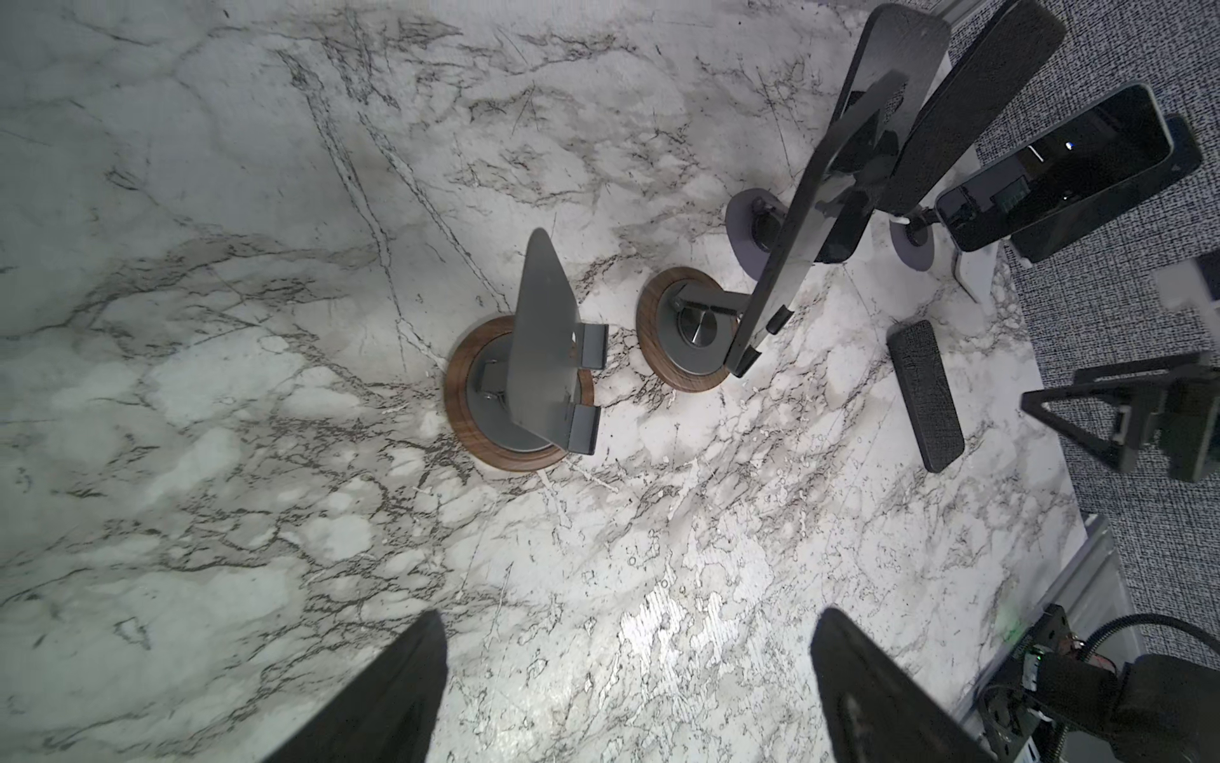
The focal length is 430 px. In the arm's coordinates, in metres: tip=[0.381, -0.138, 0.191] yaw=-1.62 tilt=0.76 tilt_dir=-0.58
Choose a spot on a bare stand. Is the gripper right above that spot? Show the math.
Bare stand: pixel (528, 369)
Going straight down, the gripper lands at: (489, 533)
Error right in the image: about -0.010 m, after correcting for the viewing angle (in raw pixels, the point is right of the landing spot)
Error up in the image: about 0.067 m
Image right, in the arm's axes = (cos(yaw), sin(yaw)) = (cos(-1.62), sin(-1.62)) = (-0.049, -0.999)
Image up, in the arm's axes = (-sin(yaw), cos(yaw)) = (0.999, -0.049)
Move = error right * image right + error up * image up = -0.010 * (-0.049, -0.999) + 0.067 * (0.999, -0.049) = (0.067, 0.007) m
Goal = tip + move = (0.381, -0.138) + (0.067, 0.007) = (0.448, -0.131) m
Distance to move = sqrt(0.067^2 + 0.007^2) = 0.067 m
Lined up (within 0.02 m)? 0.067 >= 0.02, so no
